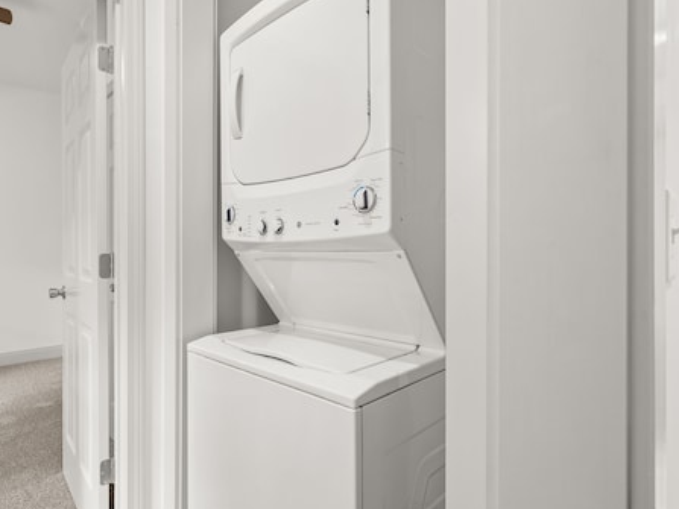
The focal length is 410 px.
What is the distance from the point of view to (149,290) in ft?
4.45

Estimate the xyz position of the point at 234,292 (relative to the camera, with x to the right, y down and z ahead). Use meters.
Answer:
(-0.39, 0.14, 1.47)

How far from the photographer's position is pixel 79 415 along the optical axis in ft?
5.33

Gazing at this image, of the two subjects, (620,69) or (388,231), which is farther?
(388,231)

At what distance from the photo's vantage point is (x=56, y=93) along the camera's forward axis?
12.8 ft

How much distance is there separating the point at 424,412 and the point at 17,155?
452 cm

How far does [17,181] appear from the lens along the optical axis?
12.2 ft

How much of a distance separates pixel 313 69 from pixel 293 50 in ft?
0.31

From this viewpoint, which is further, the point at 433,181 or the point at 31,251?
the point at 31,251

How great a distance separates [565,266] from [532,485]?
259mm

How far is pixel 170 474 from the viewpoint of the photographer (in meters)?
1.28

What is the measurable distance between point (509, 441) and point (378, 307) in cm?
61

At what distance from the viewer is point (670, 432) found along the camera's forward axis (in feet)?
2.80

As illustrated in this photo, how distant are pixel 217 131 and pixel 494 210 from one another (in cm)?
113

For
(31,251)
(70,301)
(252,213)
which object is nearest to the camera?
(252,213)

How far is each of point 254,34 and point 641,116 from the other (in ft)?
3.32

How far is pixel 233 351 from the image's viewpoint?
1.11m

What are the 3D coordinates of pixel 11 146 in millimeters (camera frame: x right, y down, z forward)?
(-3199, -1051, 3670)

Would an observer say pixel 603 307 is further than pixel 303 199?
No

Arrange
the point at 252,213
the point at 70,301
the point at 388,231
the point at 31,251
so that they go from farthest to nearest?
the point at 31,251 → the point at 70,301 → the point at 252,213 → the point at 388,231

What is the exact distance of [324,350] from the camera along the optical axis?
1.10 metres

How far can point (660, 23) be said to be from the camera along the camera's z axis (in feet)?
1.51

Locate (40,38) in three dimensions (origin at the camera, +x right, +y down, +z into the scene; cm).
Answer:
(-228, -164, 290)
